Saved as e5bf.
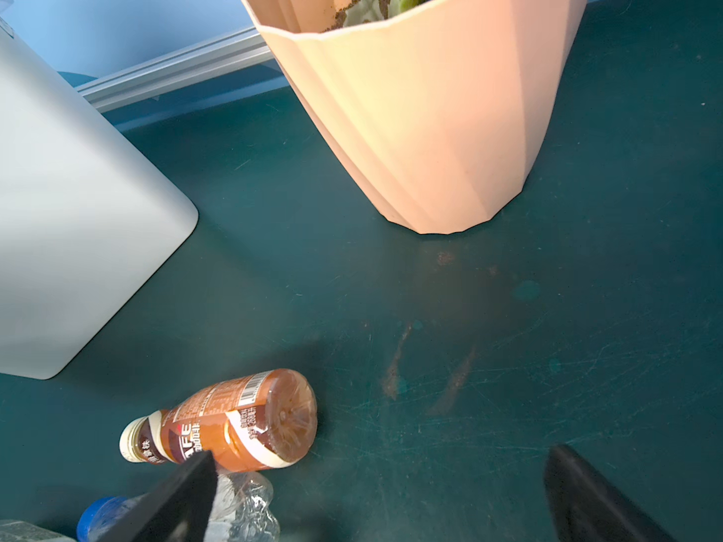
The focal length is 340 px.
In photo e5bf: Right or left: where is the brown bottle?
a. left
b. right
a
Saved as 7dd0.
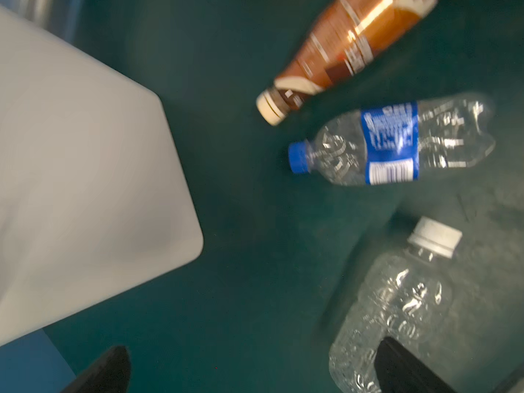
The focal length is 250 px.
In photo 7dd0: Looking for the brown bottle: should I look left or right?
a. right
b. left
a
